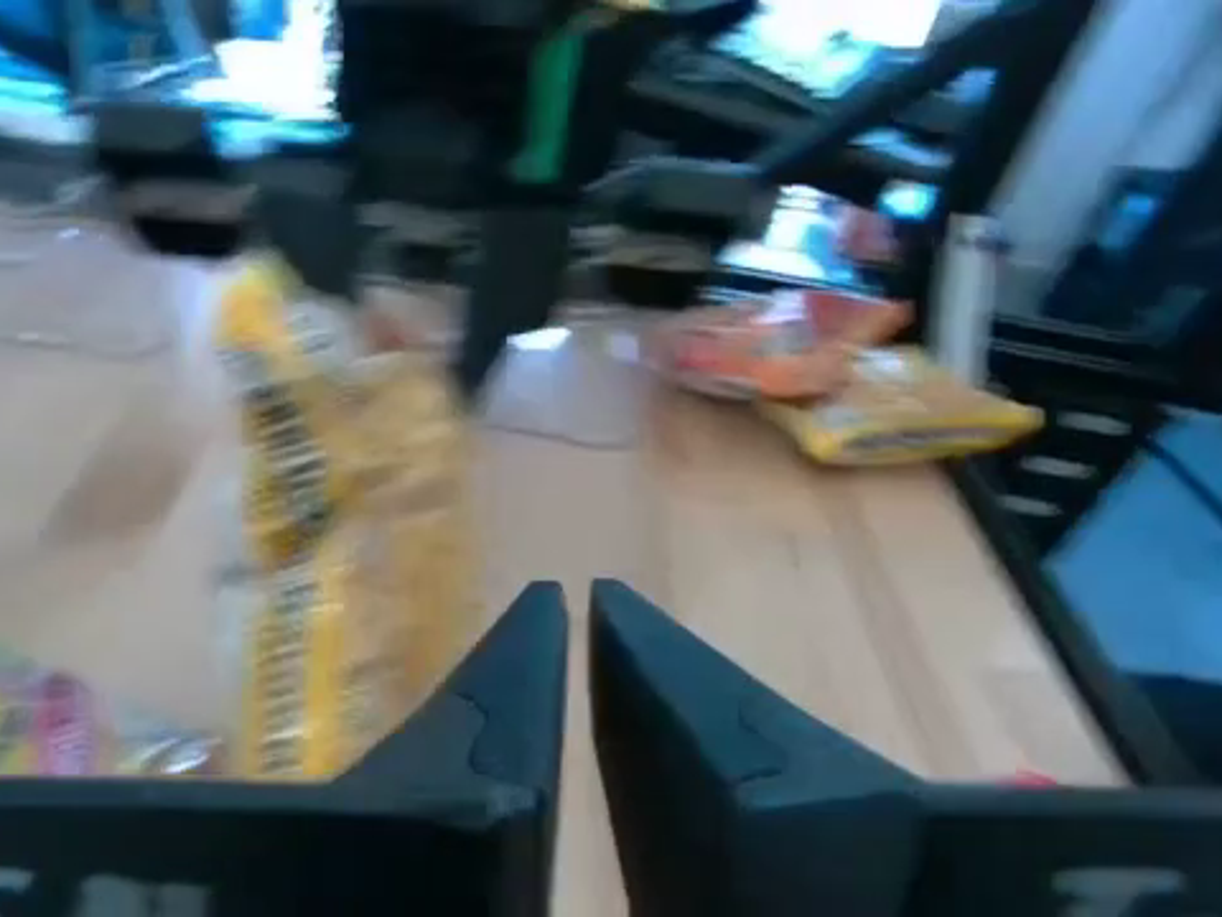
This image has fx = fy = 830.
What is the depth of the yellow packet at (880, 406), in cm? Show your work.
Actual size: about 13.3 cm
Opposite edges: (768, 417), (994, 396)
Apparent size = sqrt((994 - 768)^2 + (417 - 396)^2) = 227 px
Depth = focal length * actual size / apparent size = 830 * 13.3 / 227 = 48.6 cm
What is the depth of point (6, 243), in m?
0.529
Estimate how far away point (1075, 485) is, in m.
0.676
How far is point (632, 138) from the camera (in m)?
0.962
